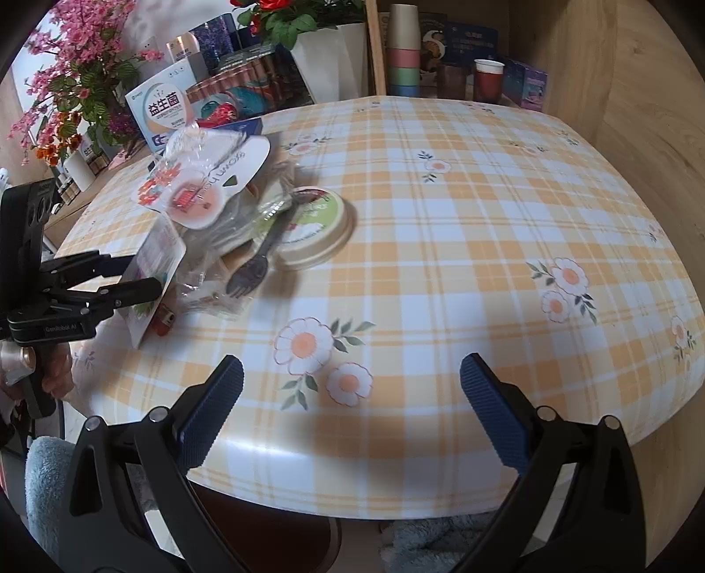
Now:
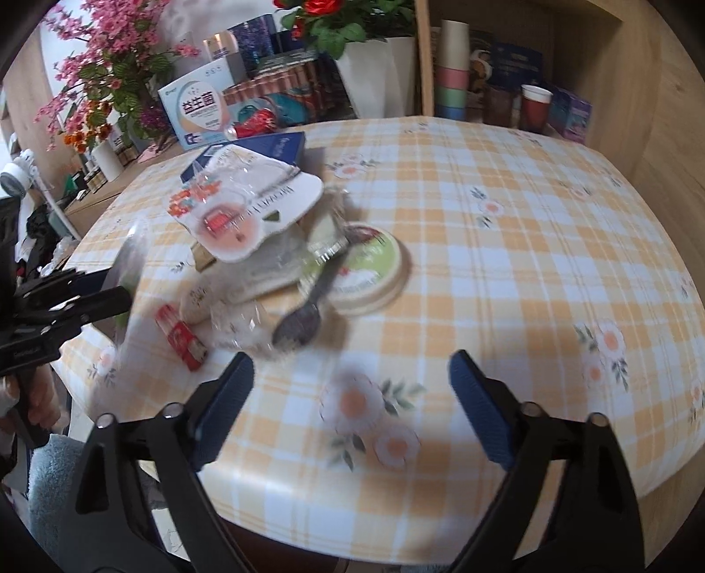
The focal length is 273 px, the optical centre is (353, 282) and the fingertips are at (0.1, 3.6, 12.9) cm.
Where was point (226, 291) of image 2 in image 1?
[191, 261]
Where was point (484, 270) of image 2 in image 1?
[428, 218]
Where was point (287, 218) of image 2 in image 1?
[243, 181]
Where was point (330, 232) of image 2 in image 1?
[278, 193]
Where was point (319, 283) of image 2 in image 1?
[268, 238]
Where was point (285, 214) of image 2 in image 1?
[241, 177]
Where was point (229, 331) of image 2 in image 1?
[191, 290]
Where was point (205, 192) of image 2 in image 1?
[168, 176]
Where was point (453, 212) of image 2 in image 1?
[399, 172]
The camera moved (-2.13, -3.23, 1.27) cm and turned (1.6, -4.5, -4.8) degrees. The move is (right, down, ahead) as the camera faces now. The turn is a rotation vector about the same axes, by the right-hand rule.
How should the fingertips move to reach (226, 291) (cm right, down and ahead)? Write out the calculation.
Match in image 1: (191, 261)
Lens distortion: too large to triangulate
Estimated depth ≈ 20.9 cm
Right of the camera ≈ -10.5 cm
Down from the camera ≈ 0.8 cm
From the fingertips = (right, down, depth) - fingertips = (-10.5, 0.8, 20.9) - (0.1, 3.6, 12.9) = (-10.6, -2.8, 8.0) cm
Between the fingers? no
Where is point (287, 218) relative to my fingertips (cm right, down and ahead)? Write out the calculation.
Match in image 1: (243, 181)
Lens distortion: too large to triangulate
Estimated depth ≈ 19.6 cm
Right of the camera ≈ -4.9 cm
Down from the camera ≈ -4.8 cm
From the fingertips = (right, down, depth) - fingertips = (-4.9, -4.8, 19.6) - (0.1, 3.6, 12.9) = (-5.0, -8.4, 6.7) cm
Between the fingers? no
